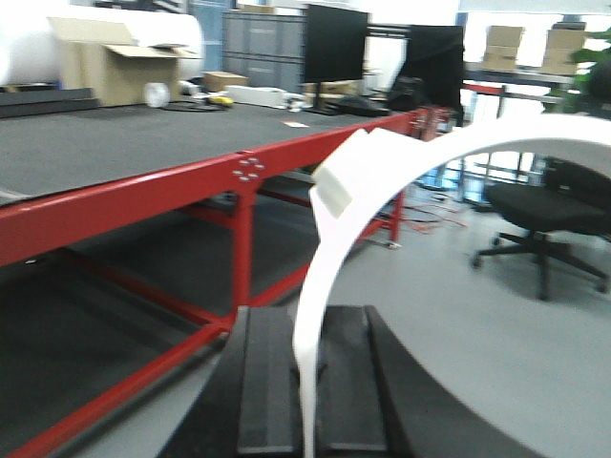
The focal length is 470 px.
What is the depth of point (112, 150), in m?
1.397
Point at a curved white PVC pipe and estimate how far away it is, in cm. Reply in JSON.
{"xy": [338, 190], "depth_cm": 13.6}
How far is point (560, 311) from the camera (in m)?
2.075
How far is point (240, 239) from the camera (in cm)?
149.3
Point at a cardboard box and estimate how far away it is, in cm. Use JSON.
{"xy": [215, 80], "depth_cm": 259.5}
